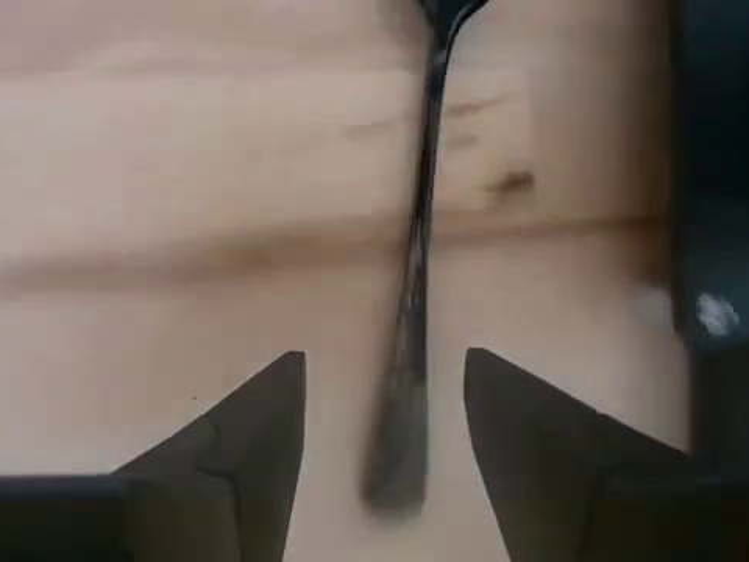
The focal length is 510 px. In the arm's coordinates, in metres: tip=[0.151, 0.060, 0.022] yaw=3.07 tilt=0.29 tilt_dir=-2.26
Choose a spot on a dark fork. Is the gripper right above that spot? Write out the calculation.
Dark fork: at (412, 313)
Where the gripper would land: (358, 333)
Offset right in the image ~ 0.016 m
Offset up in the image ~ 0.005 m
Image right, in the arm's axes = (cos(yaw), sin(yaw)) = (cos(3.07), sin(3.07)) = (-0.997, 0.072)
Image up, in the arm's axes = (-sin(yaw), cos(yaw)) = (-0.072, -0.997)
Move = offset right * image right + offset up * image up = 0.016 * (-0.997, 0.072) + 0.005 * (-0.072, -0.997) = (-0.016, -0.004) m
Goal = tip + move = (0.151, 0.060) + (-0.016, -0.004) = (0.135, 0.056) m
Length of the move = sqrt((-0.016)**2 + (-0.004)**2) = 0.016 m
Lined up (within 0.02 m)? 0.016 < 0.02, so yes
